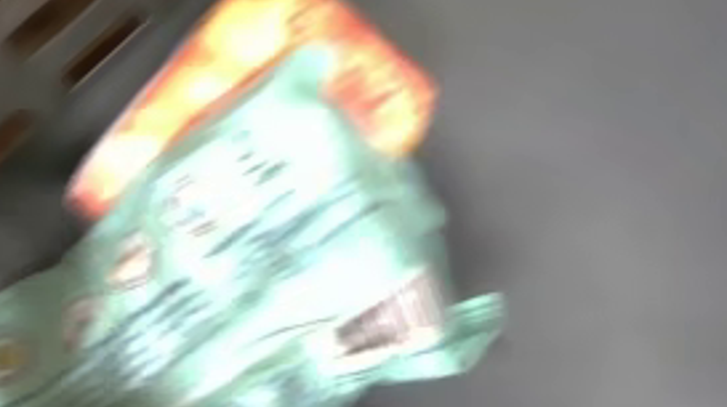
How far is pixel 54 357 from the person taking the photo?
185 mm

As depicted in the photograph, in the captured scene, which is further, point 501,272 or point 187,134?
point 501,272

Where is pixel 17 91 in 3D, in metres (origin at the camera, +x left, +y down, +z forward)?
(0.079, -0.025, 0.191)

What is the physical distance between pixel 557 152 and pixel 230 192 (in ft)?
0.293

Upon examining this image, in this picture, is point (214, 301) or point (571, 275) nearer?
point (214, 301)

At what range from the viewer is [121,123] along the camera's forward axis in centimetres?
19.3

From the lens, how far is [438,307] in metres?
0.188

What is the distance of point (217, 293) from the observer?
18.2cm

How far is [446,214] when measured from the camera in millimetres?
223

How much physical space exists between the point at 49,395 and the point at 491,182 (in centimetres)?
11.7

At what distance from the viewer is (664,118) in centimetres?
22.2

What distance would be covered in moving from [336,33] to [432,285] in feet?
0.194

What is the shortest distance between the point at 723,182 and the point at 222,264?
127 millimetres

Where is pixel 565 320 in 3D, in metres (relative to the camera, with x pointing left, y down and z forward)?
(-0.050, 0.029, 0.221)

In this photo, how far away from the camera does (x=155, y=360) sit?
0.603 ft

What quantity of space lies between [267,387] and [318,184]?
0.046 metres

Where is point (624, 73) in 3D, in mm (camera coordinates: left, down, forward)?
(-66, -33, 223)

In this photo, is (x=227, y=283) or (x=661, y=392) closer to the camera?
(x=227, y=283)

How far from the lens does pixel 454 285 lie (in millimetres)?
222

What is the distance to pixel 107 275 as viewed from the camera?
18.5 centimetres

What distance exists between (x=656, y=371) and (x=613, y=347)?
12mm
